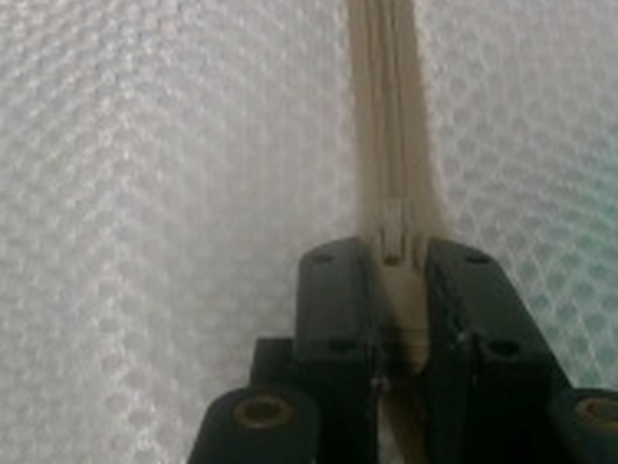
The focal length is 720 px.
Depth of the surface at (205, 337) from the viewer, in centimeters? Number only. 11.7
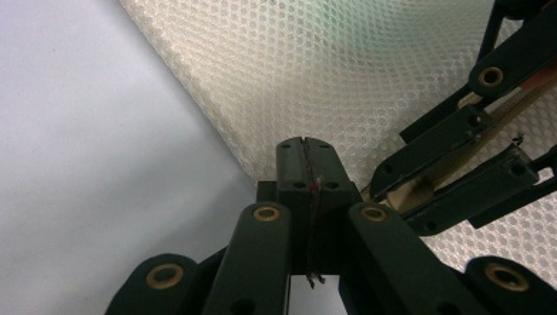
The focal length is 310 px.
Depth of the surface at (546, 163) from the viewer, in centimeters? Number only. 8.4
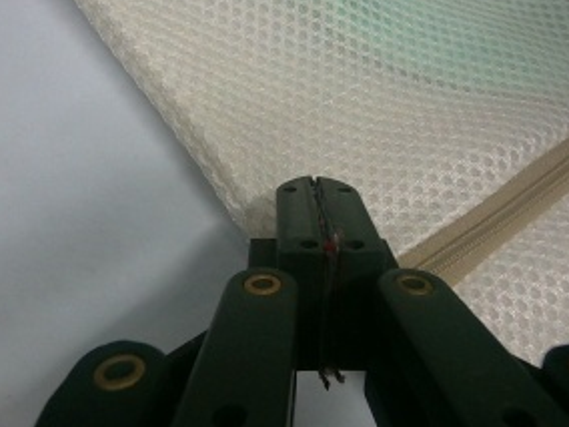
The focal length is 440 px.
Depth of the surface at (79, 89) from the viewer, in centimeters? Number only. 11.7
